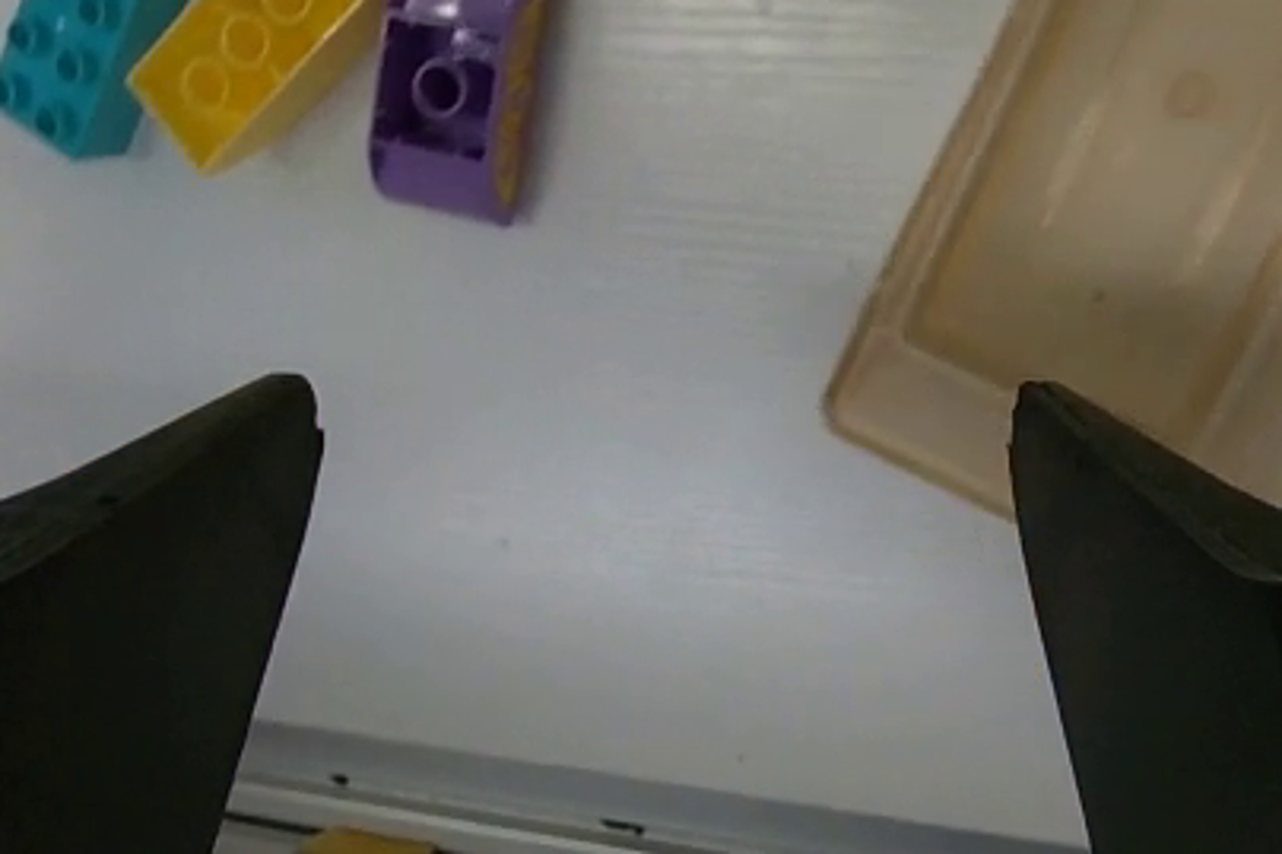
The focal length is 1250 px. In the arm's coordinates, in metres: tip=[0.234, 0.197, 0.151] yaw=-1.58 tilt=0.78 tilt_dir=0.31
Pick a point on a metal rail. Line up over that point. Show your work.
Metal rail: pixel (617, 823)
Where the gripper would land: (871, 249)
Gap right in the image: about -0.064 m
Gap up in the image: about -0.154 m
Image right, in the arm's axes = (cos(yaw), sin(yaw)) = (cos(-1.58), sin(-1.58)) = (-0.009, -1.000)
Image up, in the arm's axes = (-sin(yaw), cos(yaw)) = (1.000, -0.009)
Move = gap right * image right + gap up * image up = -0.064 * (-0.009, -1.000) + (-0.154) * (1.000, -0.009) = (-0.153, 0.065) m
Goal = tip + move = (0.234, 0.197) + (-0.153, 0.065) = (0.081, 0.262) m
Distance to move = sqrt((-0.153)^2 + 0.065^2) = 0.166 m
Lined up before moving (within 0.02 m)? 0.166 >= 0.02, so no
